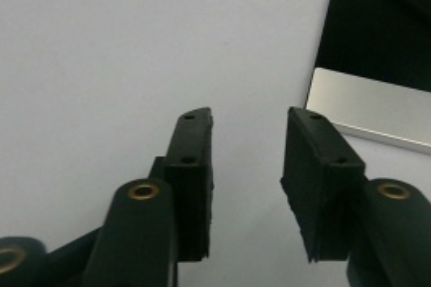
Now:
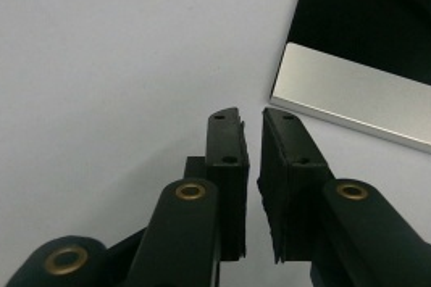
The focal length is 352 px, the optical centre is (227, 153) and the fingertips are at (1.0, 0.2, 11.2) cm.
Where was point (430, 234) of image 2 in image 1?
out of view
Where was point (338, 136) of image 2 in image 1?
[368, 149]
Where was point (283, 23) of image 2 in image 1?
[310, 51]
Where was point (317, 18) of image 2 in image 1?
[341, 44]
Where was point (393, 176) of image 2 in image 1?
[425, 183]
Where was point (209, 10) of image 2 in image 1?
[242, 44]
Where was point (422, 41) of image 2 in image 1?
out of view
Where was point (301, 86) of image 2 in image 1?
[330, 106]
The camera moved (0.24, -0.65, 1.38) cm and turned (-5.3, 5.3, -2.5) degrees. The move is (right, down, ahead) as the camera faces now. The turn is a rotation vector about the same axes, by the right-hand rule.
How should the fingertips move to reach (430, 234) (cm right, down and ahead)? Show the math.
Same point in image 1: out of view, so can't triangulate
Depth ≈ 13.4 cm
Right of the camera = (x - centre x) × depth / focal length = (430 - 227) × 13.4 / 352 = 7.7 cm
Down from the camera = (y - centre y) × depth / focal length = (234 - 153) × 13.4 / 352 = 3.1 cm
From the fingertips = (right, down, depth) - fingertips = (7.7, 3.1, 13.4) - (1.0, 0.2, 11.2) = (6.7, 2.9, 2.2) cm
Would closing now pinch that exact spot? no
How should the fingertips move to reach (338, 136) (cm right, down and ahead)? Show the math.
Same point in image 1: (368, 149)
Lens distortion: small, but the point shifts too little to triangulate reliably
Depth ≈ 14.6 cm
Right of the camera = (x - centre x) × depth / focal length = (338 - 227) × 14.6 / 352 = 4.6 cm
Down from the camera = (y - centre y) × depth / focal length = (136 - 153) × 14.6 / 352 = -0.7 cm
From the fingertips = (right, down, depth) - fingertips = (4.6, -0.7, 14.6) - (1.0, 0.2, 11.2) = (3.6, -0.9, 3.4) cm
Would closing now pinch that exact spot? no
